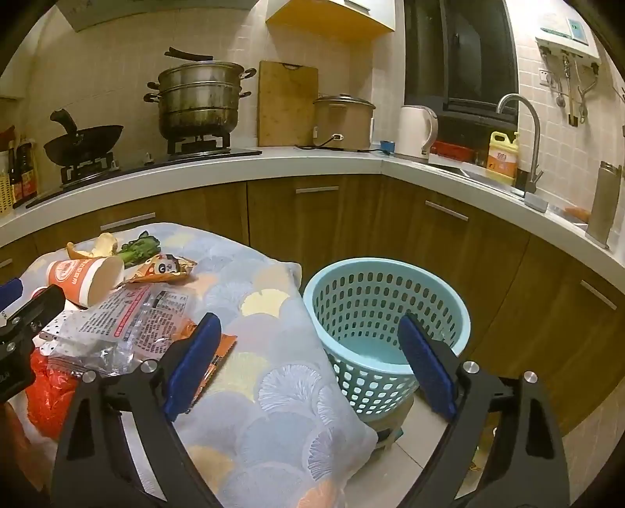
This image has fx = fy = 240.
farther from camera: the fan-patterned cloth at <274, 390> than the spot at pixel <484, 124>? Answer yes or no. No
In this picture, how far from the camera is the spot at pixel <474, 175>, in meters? Approx. 0.837 meters
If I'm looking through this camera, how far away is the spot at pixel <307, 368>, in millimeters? Approx. 189 millimeters
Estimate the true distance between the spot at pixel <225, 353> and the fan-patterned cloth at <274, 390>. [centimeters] Approx. 5.2 centimeters
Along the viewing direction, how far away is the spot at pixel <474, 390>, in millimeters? Approx. 55 millimeters
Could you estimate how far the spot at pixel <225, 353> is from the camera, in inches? Approx. 7.2 inches
